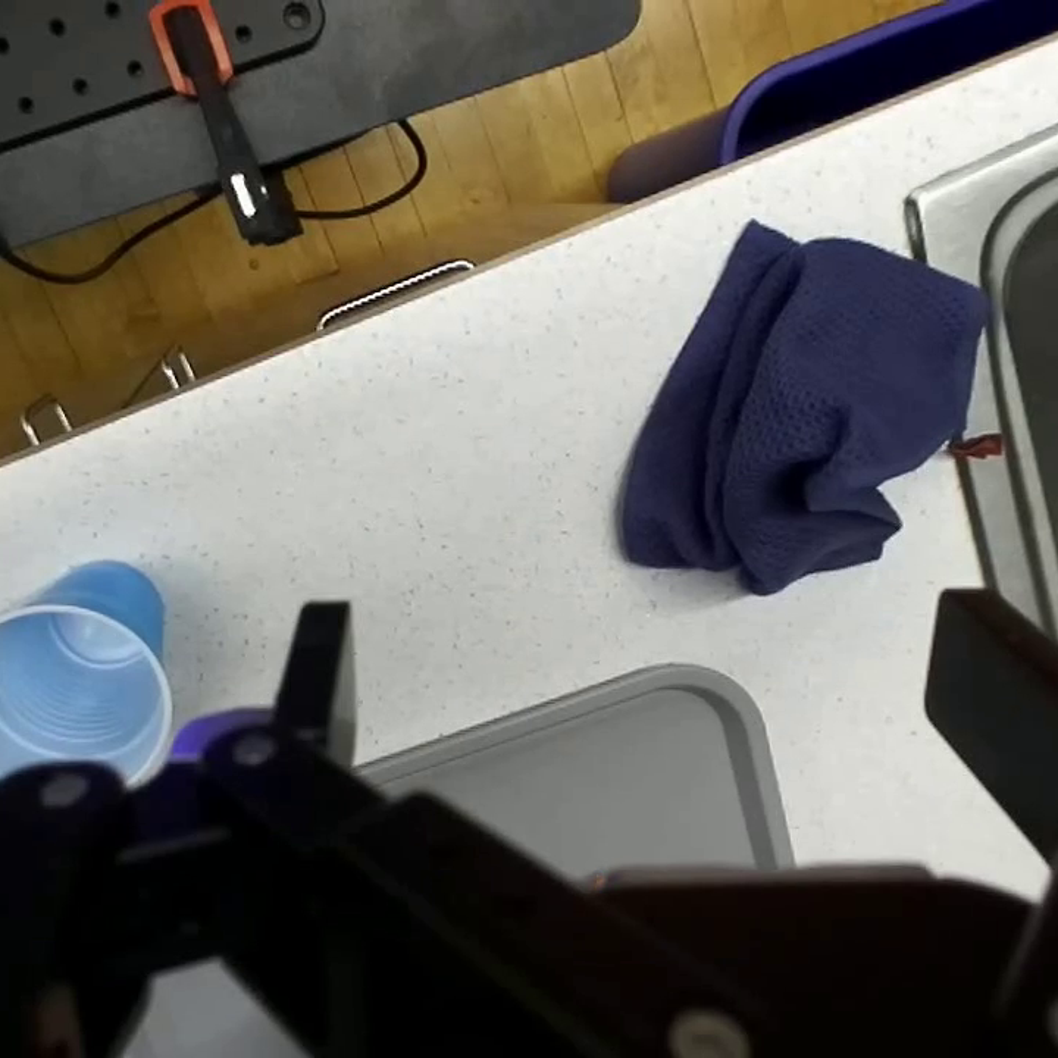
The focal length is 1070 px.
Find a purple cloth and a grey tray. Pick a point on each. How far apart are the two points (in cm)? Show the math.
Purple cloth: at (820, 376), depth ≈ 49.6 cm
Grey tray: at (617, 776), depth ≈ 62.6 cm
Difference across the image ≈ 22.8 cm
Depth difference = 62.6 - 49.6 = 13.0 cm
Distance = √(difference across the image² + depth difference²) = √(22.8² + 13.0²) = 26.2 cm
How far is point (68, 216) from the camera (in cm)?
50.0
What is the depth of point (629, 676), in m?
0.605
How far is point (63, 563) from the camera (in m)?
0.549
